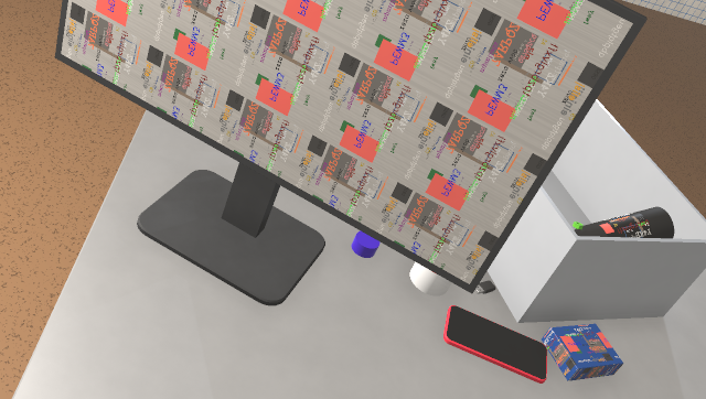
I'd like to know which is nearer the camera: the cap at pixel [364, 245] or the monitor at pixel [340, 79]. the monitor
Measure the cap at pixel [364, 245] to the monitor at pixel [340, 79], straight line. 30.4 centimetres
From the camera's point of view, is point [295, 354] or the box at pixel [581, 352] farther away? the box at pixel [581, 352]
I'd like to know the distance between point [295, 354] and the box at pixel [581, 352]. 41.1 centimetres
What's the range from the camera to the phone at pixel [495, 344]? 103.1 centimetres
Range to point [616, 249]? 104.2 centimetres
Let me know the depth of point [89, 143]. 213.1 centimetres
